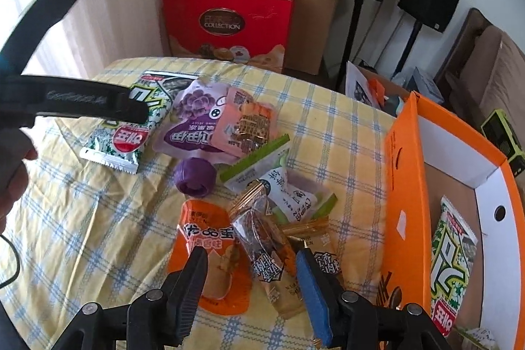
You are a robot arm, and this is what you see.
Input: A hand reaching in from which edge of the photo is less likely to knock the orange box located at (401, 188), right or left?
Output: Left.
Input: A puck slides from the orange box located at (401, 188) horizontally toward the left border of the image. Will it go over the image's central vertical line?
Output: Yes.
